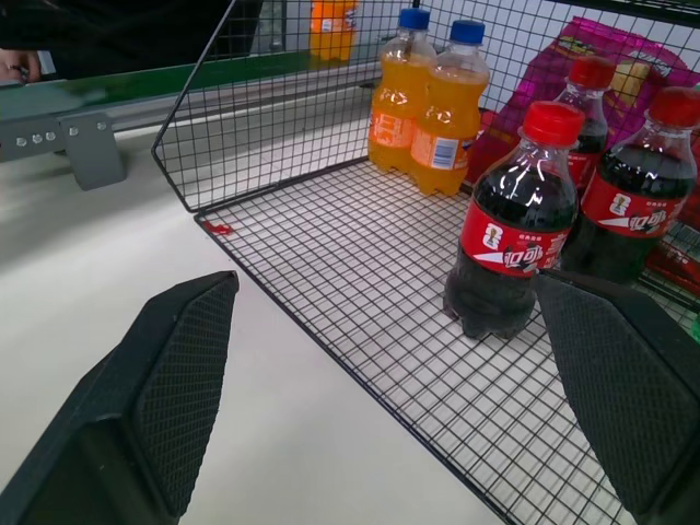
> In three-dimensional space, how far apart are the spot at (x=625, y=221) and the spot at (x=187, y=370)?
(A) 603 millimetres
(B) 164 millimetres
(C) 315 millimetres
C
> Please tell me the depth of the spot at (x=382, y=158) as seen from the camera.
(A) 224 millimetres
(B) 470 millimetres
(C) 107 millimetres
B
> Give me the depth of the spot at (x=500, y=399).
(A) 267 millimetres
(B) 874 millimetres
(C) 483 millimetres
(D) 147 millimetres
A
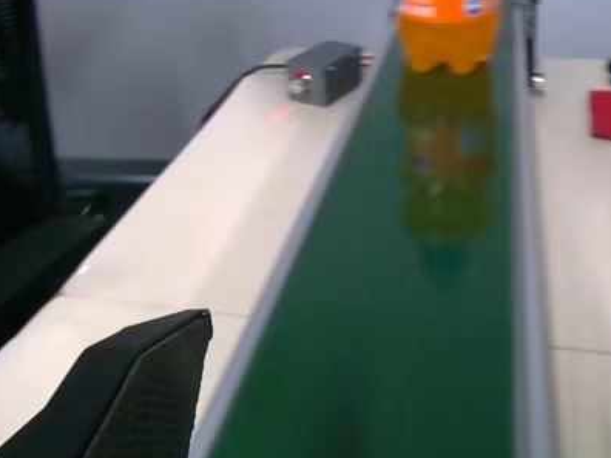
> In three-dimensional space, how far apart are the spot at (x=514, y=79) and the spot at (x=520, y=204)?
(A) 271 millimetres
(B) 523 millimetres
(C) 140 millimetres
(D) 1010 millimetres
C
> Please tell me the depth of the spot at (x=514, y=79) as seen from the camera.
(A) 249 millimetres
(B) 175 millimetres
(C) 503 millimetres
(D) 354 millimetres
D
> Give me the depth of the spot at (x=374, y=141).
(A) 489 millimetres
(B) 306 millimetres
B
